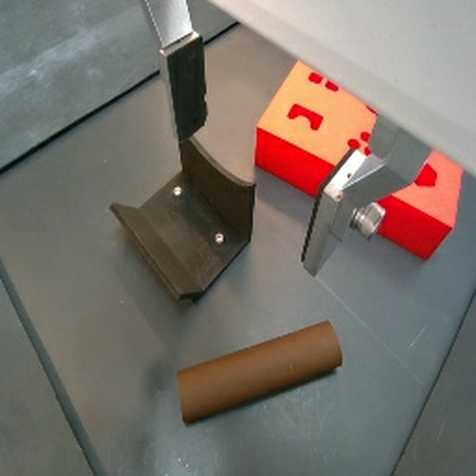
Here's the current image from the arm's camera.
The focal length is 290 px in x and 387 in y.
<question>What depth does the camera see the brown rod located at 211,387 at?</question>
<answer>Its depth is about 250 millimetres.</answer>
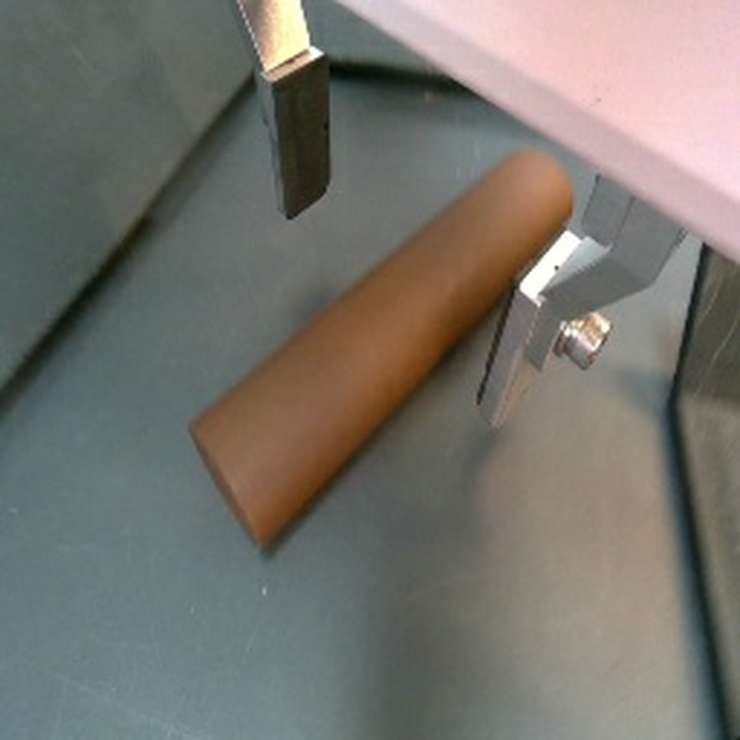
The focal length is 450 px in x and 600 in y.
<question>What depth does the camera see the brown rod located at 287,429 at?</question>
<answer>Its depth is about 116 millimetres.</answer>
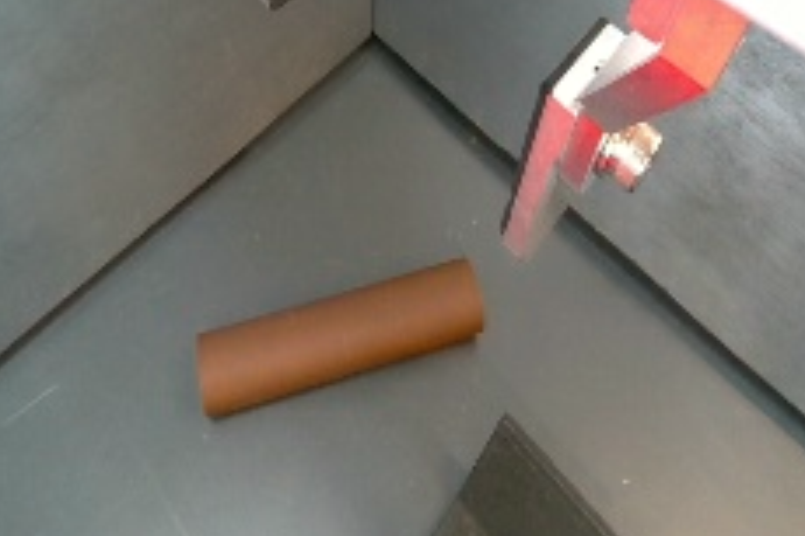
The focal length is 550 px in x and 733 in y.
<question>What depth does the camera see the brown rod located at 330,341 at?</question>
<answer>Its depth is about 282 millimetres.</answer>
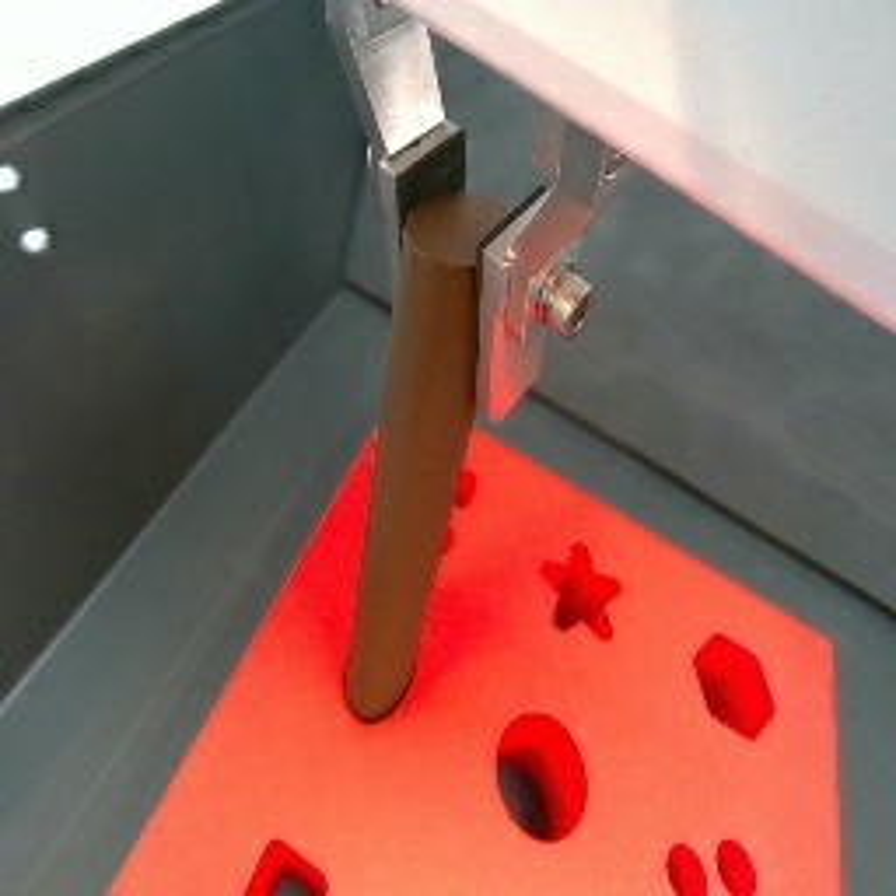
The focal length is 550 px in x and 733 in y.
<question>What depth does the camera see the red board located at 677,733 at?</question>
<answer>Its depth is about 218 millimetres.</answer>
